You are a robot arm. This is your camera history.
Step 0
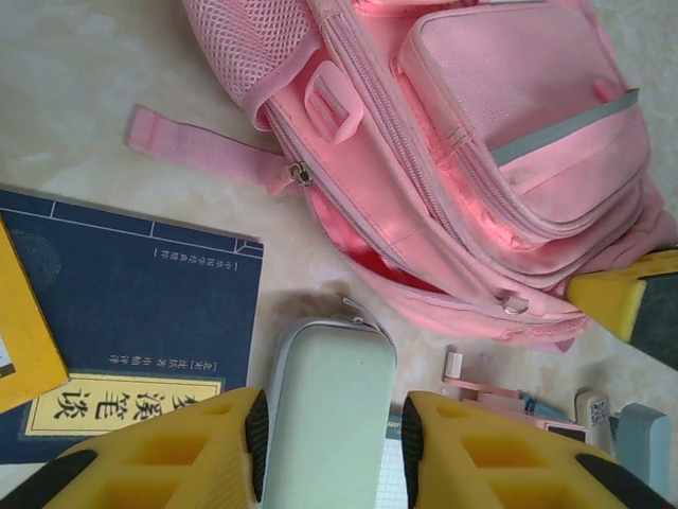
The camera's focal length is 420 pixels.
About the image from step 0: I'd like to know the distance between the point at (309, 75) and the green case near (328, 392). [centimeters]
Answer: 17.1 centimeters.
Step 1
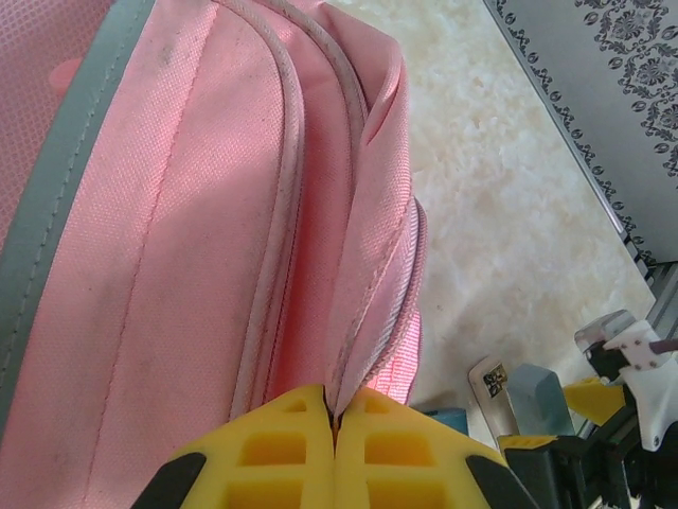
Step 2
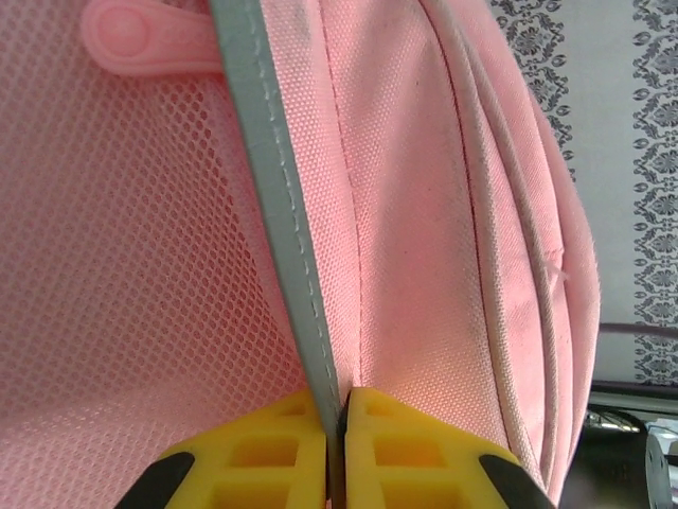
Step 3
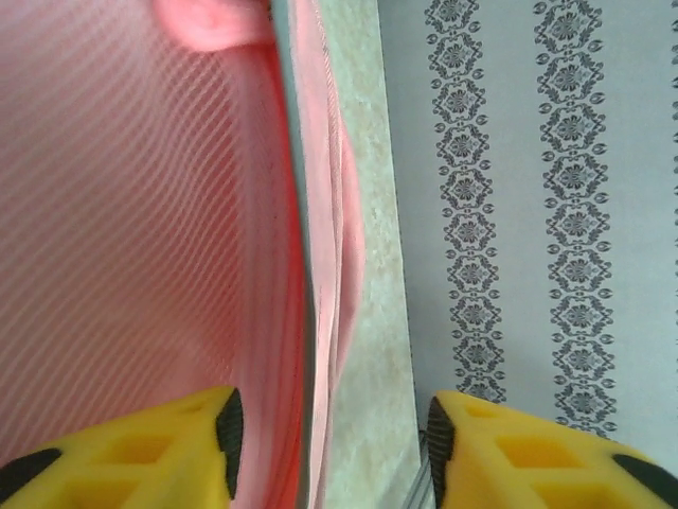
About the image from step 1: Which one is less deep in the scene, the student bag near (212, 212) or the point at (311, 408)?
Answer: The point at (311, 408).
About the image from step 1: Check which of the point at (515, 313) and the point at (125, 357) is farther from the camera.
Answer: The point at (515, 313).
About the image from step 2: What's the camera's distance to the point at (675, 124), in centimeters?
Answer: 47.4 centimeters.
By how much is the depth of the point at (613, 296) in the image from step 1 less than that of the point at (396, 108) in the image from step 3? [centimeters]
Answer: 10.9 centimeters.
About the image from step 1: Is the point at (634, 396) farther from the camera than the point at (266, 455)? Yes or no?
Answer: Yes.
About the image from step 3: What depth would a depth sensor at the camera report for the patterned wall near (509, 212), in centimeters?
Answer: 55.6 centimeters.
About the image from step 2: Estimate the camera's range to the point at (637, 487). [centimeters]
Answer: 23.7 centimeters.
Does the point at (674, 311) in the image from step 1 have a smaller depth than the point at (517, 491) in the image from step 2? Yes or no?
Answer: No.
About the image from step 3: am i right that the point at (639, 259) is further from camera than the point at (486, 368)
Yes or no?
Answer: No.
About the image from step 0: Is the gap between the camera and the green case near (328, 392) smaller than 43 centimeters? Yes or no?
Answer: Yes.
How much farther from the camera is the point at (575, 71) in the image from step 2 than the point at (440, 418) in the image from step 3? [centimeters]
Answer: 39.6 centimeters.
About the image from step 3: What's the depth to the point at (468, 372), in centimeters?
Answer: 61.5 centimeters.
